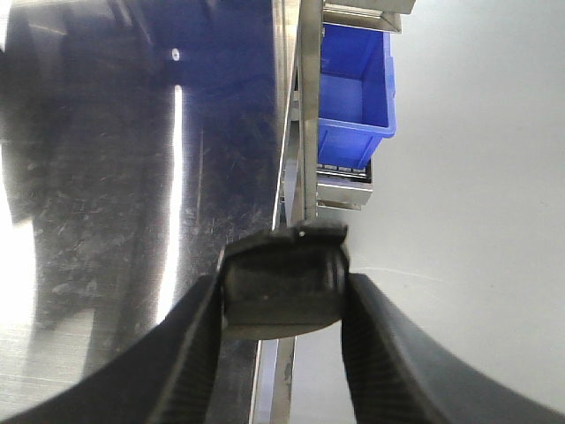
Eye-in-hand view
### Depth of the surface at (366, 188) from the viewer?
From the lens, the surface at (366, 188) is about 104.6 centimetres away.

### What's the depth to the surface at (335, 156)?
The distance between the lens and the surface at (335, 156) is 104.8 centimetres.

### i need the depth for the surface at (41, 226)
Along the camera's viewing axis, the surface at (41, 226) is 36.6 centimetres out.

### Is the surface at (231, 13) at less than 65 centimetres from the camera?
yes

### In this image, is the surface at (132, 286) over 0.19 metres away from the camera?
yes

